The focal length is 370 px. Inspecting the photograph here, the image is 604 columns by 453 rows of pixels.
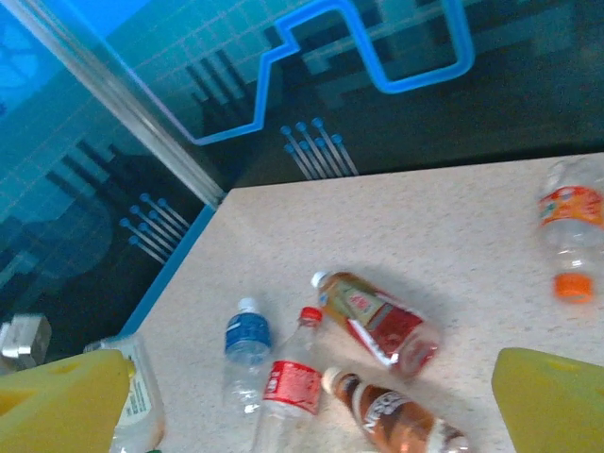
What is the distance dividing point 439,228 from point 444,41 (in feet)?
0.773

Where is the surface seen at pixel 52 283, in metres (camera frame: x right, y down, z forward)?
(-0.481, 0.102, 0.701)

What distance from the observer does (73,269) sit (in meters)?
0.727

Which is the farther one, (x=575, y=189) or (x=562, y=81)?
(x=562, y=81)

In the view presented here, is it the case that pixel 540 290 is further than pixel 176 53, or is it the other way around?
pixel 176 53

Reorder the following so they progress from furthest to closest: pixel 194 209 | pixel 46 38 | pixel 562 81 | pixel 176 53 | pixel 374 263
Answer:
pixel 194 209 → pixel 46 38 → pixel 176 53 → pixel 374 263 → pixel 562 81

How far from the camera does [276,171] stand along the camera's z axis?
78.7cm

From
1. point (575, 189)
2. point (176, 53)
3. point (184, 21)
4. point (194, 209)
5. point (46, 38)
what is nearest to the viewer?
point (575, 189)

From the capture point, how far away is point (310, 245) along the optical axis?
24.72 inches

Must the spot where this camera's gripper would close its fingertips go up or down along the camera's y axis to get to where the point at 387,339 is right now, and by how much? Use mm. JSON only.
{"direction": "down", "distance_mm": 76}

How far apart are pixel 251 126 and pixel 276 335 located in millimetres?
395

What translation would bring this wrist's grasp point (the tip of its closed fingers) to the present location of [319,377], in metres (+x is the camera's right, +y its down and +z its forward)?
(0.017, 0.136, 0.334)

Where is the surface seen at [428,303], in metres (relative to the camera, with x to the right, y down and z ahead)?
(0.152, 0.089, 0.447)

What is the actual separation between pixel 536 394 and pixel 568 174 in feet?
1.324

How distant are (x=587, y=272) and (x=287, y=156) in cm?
52.0

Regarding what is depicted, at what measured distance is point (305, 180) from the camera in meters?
0.768

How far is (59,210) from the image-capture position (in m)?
0.711

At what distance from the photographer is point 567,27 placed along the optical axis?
0.379 meters

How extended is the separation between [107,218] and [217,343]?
39.0 cm

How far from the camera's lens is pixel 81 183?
740 mm

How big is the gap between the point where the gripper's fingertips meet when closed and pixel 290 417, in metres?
0.346

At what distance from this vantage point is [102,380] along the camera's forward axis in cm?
8.3

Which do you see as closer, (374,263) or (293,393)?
(293,393)

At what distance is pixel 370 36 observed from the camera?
0.472 meters

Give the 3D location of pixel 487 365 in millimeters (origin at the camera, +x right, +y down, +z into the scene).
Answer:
(186, 137, 370)

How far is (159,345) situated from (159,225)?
306 millimetres

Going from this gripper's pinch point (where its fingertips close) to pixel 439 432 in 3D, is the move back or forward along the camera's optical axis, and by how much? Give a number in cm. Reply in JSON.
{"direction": "forward", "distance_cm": 20.8}
